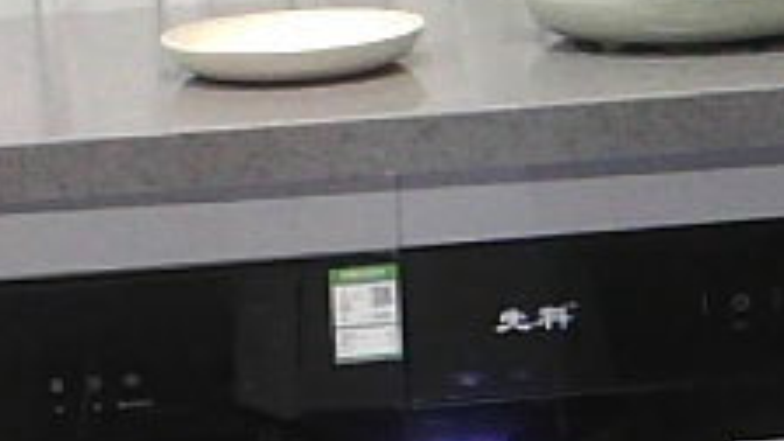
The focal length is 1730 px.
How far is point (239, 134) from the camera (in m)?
1.08
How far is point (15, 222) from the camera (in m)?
1.10
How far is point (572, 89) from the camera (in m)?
1.12
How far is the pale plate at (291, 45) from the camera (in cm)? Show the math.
Physical span ≈ 17.0 cm
Edges: (174, 55), (414, 35)
Span in the image = √((414 - 174)² + (55 - 35)²) = 241 px
Distance = focal length · physical span / span in the image = 1730 · 17.0 / 241 = 122.0 cm
